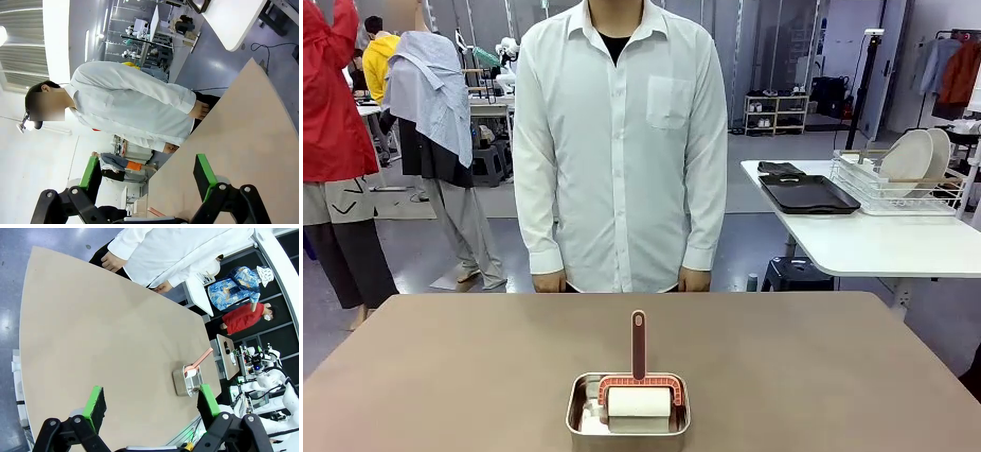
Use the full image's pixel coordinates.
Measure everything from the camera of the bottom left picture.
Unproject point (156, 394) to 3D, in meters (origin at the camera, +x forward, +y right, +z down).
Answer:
(0.540, 0.025, 0.170)

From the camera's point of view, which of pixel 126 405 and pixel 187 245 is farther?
pixel 187 245

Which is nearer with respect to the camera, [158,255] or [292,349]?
[158,255]

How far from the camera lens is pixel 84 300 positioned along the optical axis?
41.6 cm

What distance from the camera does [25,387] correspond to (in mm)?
244

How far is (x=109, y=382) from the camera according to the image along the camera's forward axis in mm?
408

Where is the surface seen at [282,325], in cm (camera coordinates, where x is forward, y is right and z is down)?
(319.9, 325.2, -40.9)

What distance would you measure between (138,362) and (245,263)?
4942 mm

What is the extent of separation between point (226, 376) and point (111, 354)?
191.1cm

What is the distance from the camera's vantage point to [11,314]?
2.793 ft

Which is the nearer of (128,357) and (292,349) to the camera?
(128,357)

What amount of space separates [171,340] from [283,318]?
4002 mm

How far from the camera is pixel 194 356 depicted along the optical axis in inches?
34.67

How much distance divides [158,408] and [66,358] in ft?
1.100

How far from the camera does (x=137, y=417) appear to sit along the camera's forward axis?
443 mm

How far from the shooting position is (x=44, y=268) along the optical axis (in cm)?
33.3

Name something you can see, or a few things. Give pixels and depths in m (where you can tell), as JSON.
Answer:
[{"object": "pan", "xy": [189, 381]}, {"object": "table", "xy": [94, 335], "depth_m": 0.414}]

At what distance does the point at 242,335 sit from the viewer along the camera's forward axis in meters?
4.321
